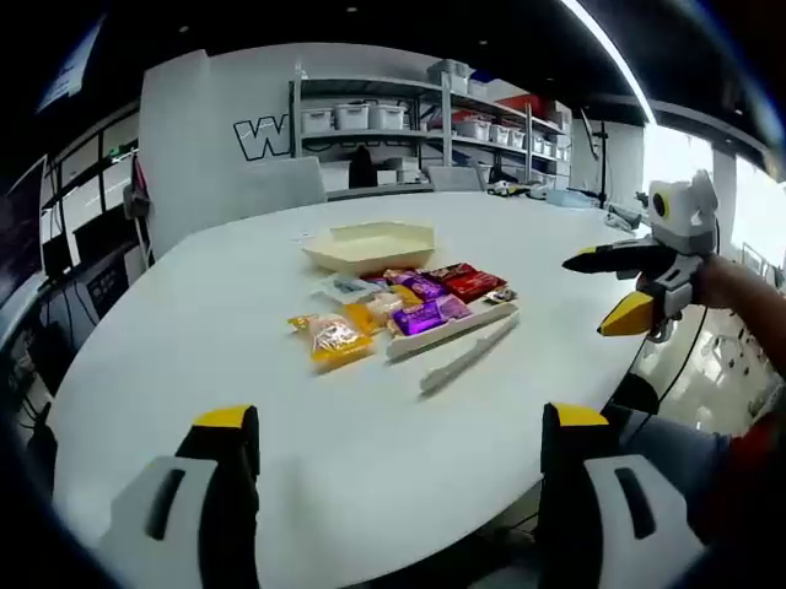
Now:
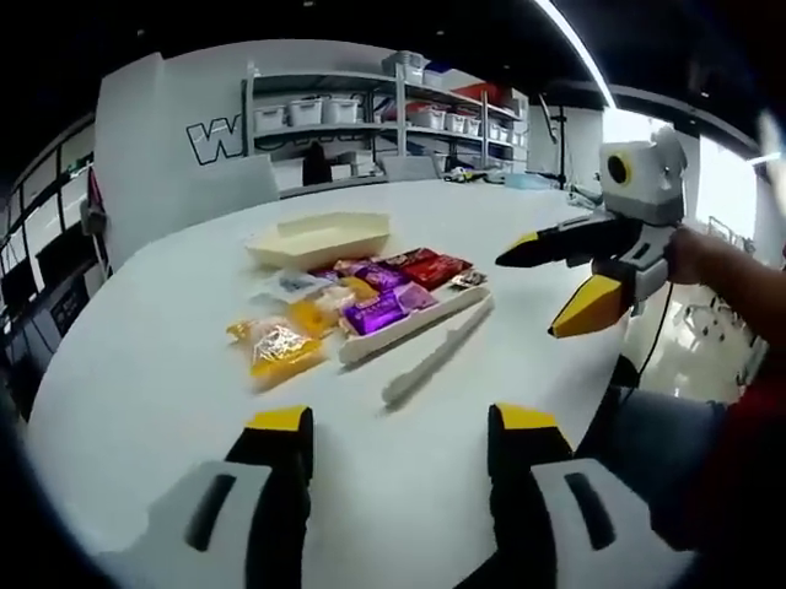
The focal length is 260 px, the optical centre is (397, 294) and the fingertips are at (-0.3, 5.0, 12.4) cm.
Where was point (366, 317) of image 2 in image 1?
[411, 321]
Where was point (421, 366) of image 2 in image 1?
[453, 364]
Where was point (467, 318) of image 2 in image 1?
[495, 330]
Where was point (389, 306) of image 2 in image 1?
[431, 313]
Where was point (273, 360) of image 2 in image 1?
[330, 349]
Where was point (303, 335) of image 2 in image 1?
[357, 331]
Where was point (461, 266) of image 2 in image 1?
[495, 283]
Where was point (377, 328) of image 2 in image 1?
[420, 331]
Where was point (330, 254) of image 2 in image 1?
[381, 263]
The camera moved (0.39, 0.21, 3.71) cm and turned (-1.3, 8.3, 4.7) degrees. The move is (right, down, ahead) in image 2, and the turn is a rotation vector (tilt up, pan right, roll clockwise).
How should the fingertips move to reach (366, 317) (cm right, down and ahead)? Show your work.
In image 1: (411, 321)
Lens distortion: small
Corrected for the turn = (411, 321) rotated by (1.3, -8.3, -4.7) degrees = (375, 315)
Shift in x = 375 − 366 = 9 px, too small to triangulate
Depth by eye ≈ 18.9 cm
Right of the camera = (x − centre x) × depth ÷ focal length = (366 − 397) × 18.9 ÷ 260 = -2.3 cm
Down from the camera = (y − centre y) × depth ÷ focal length = (317 − 294) × 18.9 ÷ 260 = 1.7 cm
Offset = (right, down, depth) − fingertips = (-2.3, 1.7, 18.9) − (-0.3, 5.0, 12.4) = (-2.0, -3.3, 6.5) cm
Between the fingers? no
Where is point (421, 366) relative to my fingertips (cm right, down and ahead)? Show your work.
In image 1: (453, 364)
Lens distortion: too large to triangulate
Depth by eye ≈ 15.2 cm
Right of the camera = (x − centre x) × depth ÷ focal length = (421 − 397) × 15.2 ÷ 260 = 1.4 cm
Down from the camera = (y − centre y) × depth ÷ focal length = (366 − 294) × 15.2 ÷ 260 = 4.2 cm
Offset = (right, down, depth) − fingertips = (1.4, 4.2, 15.2) − (-0.3, 5.0, 12.4) = (1.7, -0.8, 2.8) cm
Between the fingers? no
